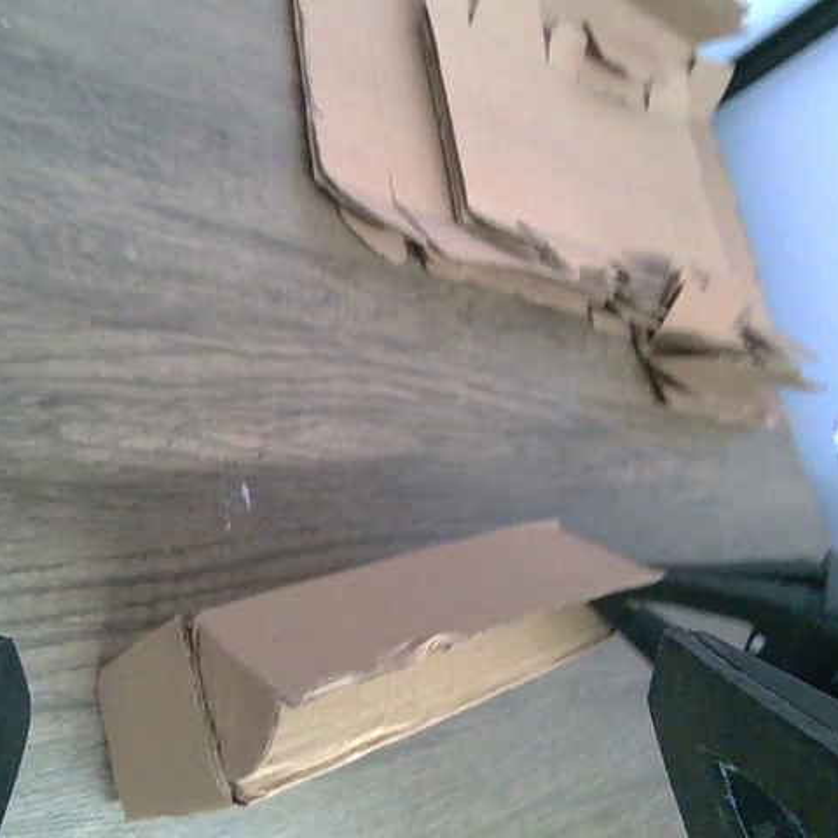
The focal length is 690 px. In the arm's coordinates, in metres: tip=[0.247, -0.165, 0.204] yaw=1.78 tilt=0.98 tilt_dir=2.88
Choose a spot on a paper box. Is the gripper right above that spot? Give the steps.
Paper box: pixel (245, 699)
Going straight down, the gripper lands at: (39, 696)
Gap right in the picture ≈ 0.027 m
Gap up in the picture ≈ -0.003 m
Picture right, in the arm's axes = (cos(yaw), sin(yaw)) = (cos(1.78), sin(1.78)) = (-0.208, 0.978)
Picture up, in the arm's axes = (-sin(yaw), cos(yaw)) = (-0.978, -0.208)
Move = gap right × picture right + gap up × picture up = 0.027 × (-0.208, 0.978) + (-0.003) × (-0.978, -0.208) = (-0.003, 0.027) m
Goal = tip + move = (0.247, -0.165) + (-0.003, 0.027) = (0.244, -0.138) m
Length of the move = √((-0.003)² + 0.027²) = 0.027 m
Lined up (within 0.02 m)? 0.027 ≥ 0.02, so no
